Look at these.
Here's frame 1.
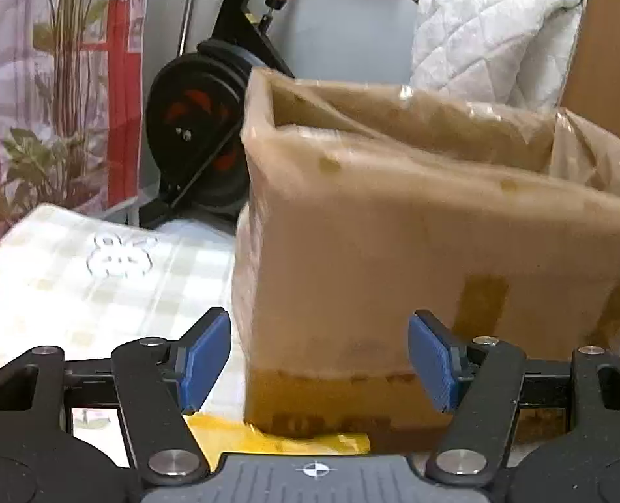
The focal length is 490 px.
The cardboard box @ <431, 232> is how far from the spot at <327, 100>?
About 8.3 inches.

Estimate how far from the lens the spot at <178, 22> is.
About 56.6 inches.

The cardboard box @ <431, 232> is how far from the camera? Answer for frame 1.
About 8.9 inches.

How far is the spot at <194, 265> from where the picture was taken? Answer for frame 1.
About 20.4 inches.

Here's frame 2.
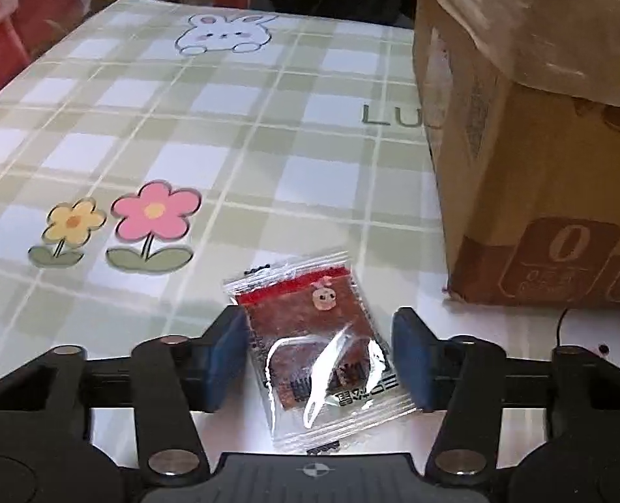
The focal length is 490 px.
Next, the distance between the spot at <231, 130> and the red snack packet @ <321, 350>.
About 5.7 inches.

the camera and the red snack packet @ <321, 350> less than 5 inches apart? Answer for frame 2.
No.

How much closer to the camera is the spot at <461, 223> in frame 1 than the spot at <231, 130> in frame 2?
1.3 inches.

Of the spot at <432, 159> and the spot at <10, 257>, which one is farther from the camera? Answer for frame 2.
The spot at <432, 159>.

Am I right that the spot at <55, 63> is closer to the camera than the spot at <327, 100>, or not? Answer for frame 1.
No.

